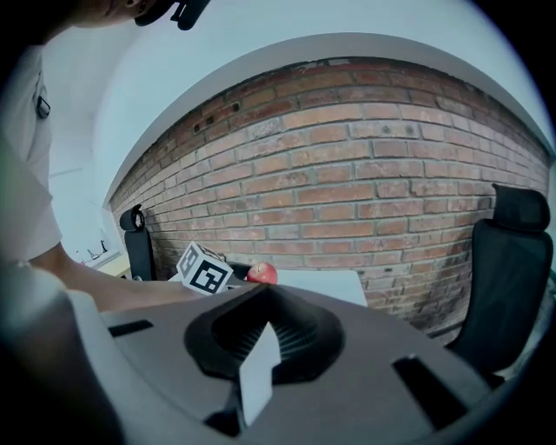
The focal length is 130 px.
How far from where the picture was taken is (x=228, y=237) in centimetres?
51.8

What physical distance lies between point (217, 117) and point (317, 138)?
355mm

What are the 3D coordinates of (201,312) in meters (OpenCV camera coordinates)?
(-0.041, 0.049, 0.057)

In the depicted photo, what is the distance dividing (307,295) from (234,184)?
430 millimetres

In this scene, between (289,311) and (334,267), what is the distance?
41.1cm

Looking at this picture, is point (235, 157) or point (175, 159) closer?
point (235, 157)

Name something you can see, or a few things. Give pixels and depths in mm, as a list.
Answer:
- apple [262,274]: 296 mm

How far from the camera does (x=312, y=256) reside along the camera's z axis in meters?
0.440

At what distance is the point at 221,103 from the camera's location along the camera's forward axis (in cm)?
34.9

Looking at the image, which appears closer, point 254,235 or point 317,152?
point 317,152

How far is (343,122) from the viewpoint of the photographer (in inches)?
11.34

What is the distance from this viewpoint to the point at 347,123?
287 mm

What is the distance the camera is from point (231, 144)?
393mm

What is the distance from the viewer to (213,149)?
416 mm

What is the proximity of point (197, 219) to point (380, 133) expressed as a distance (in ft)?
2.429

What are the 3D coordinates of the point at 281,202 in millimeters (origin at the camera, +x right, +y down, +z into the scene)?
(13, -59, 412)

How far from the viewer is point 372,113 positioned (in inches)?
10.03

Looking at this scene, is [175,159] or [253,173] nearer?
[253,173]
